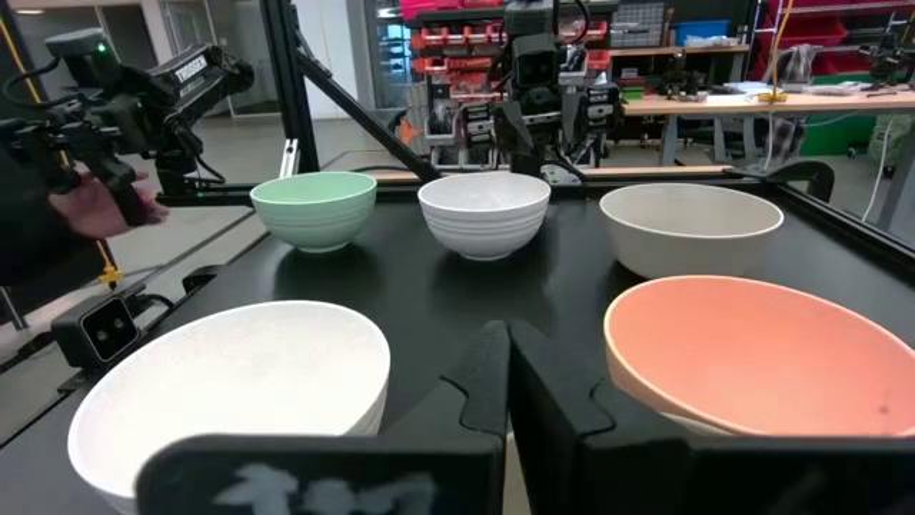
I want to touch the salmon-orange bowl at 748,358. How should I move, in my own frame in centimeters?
To get to the salmon-orange bowl at 748,358: 17.5 cm to the right, 10.6 cm down and 15.9 cm forward.
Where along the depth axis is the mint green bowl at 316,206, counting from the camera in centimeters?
Estimated at 50.5 cm.
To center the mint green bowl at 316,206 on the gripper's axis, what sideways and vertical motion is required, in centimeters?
To center the mint green bowl at 316,206 on the tool axis, the gripper moves 16.5 cm to the left and 6.6 cm down.
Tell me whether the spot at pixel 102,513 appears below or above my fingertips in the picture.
The spot at pixel 102,513 appears below the fingertips in the picture.
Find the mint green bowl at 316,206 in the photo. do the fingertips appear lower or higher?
In the photo, the fingertips appear lower than the mint green bowl at 316,206.
